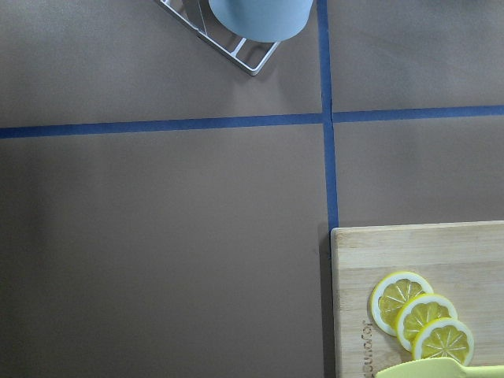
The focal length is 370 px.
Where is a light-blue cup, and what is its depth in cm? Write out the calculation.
Position in the image: (257, 20)
Endpoints: (219, 21), (306, 21)
Size in pixels = 306 - 219 = 87 px
True size: about 6.1 cm
Depth = focal length * true size / size in pixels = 370 * 6.1 / 87 = 25.9 cm
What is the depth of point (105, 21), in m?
0.349
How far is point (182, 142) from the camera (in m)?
0.349
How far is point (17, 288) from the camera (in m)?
0.342
